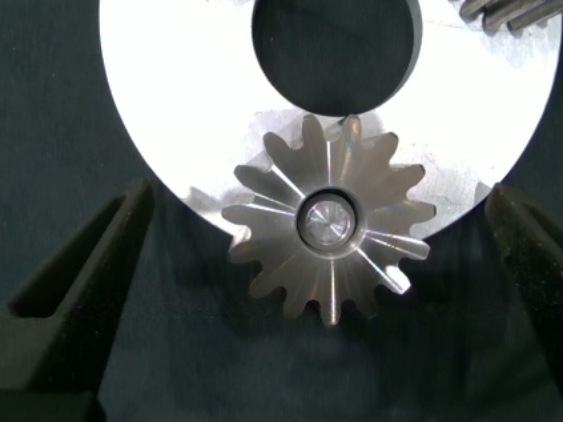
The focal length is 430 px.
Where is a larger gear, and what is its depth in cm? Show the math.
Position in the image: (330, 214)
Edge pixels: (311, 300), (348, 118)
Apparent size = sqrt((348 - 311)**2 + (300 - 118)**2) = 186 px
True size ~ 4.5 cm
Depth = focal length * true size / apparent size = 430 * 4.5 / 186 = 10.4 cm
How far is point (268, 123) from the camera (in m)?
0.128
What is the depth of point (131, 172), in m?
0.136
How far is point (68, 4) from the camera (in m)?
0.130
